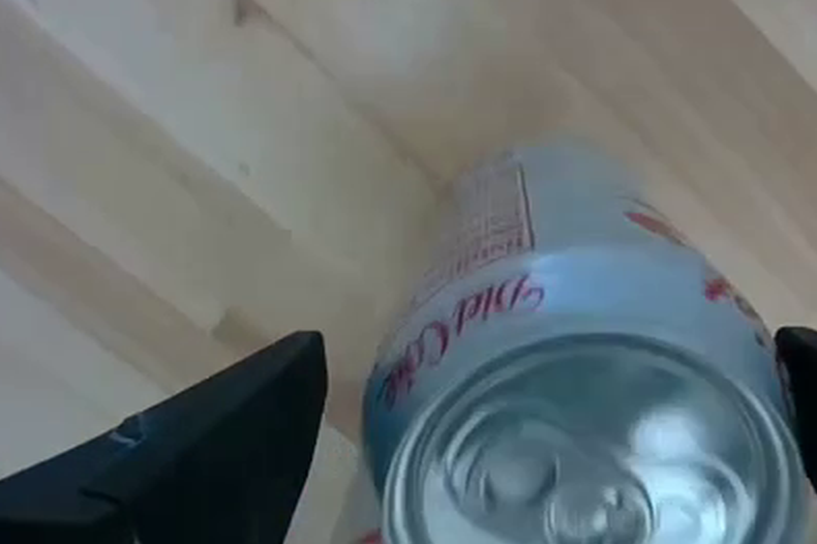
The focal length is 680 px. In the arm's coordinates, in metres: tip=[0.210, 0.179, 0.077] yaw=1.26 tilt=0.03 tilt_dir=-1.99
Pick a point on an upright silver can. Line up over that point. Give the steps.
Upright silver can: pixel (582, 441)
Going straight down, the gripper lands at: (563, 368)
Offset right in the image ≈ 0.001 m
Offset up in the image ≈ 0.004 m
Image right, in the arm's axes = (cos(yaw), sin(yaw)) = (cos(1.26), sin(1.26)) = (0.306, 0.952)
Image up, in the arm's axes = (-sin(yaw), cos(yaw)) = (-0.952, 0.306)
Move = offset right × image right + offset up × image up = 0.001 × (0.306, 0.952) + 0.004 × (-0.952, 0.306) = (-0.004, 0.002) m
Target = tip + move = (0.210, 0.179) + (-0.004, 0.002) = (0.206, 0.181) m
Distance to move = √((-0.004)² + 0.002²) = 0.004 m
Lined up to begin with (within 0.02 m)? 0.004 < 0.02, so yes
